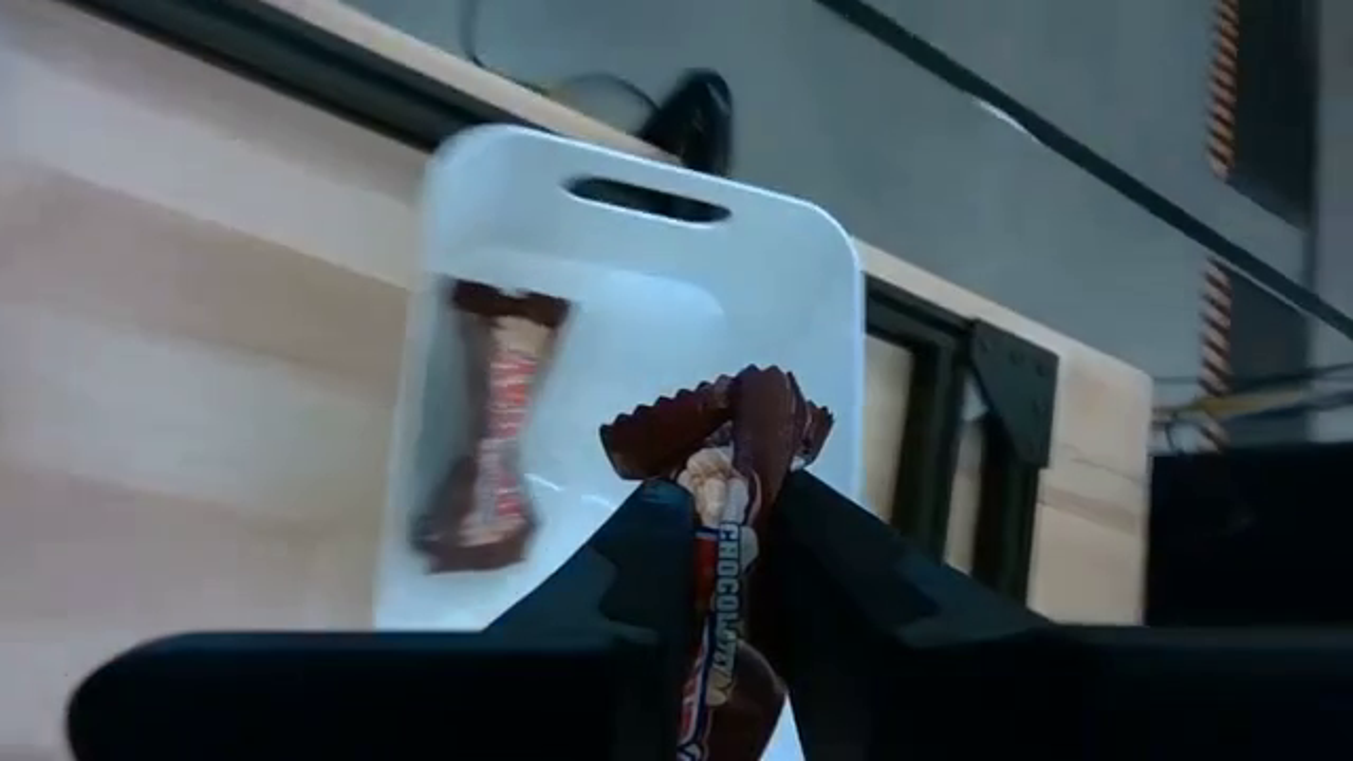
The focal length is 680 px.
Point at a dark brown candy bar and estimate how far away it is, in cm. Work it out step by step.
Location: (476, 521)
Endpoints: (467, 568), (510, 294)
Size in pixels = sqrt((510 - 467)^2 + (568 - 294)^2) = 277 px
Actual size ≈ 9.1 cm
Depth = focal length * actual size / size in pixels = 680 * 9.1 / 277 = 22.3 cm
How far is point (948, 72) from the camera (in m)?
1.683
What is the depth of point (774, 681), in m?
0.086
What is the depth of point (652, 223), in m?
0.233
